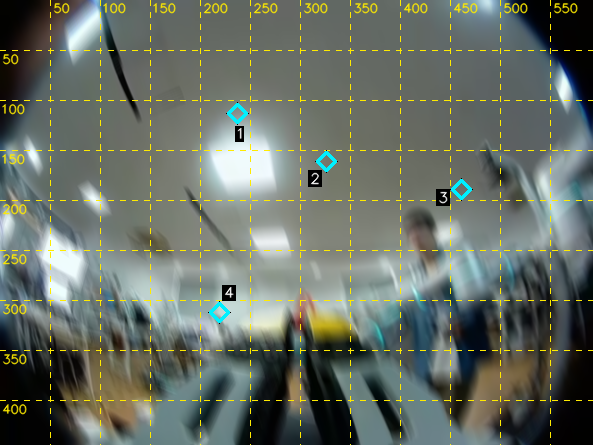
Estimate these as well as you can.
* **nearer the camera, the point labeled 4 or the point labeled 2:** point labeled 2
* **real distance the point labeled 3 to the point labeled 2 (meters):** 2.18
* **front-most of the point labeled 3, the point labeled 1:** point labeled 1
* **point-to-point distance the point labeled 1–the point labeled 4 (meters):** 5.39
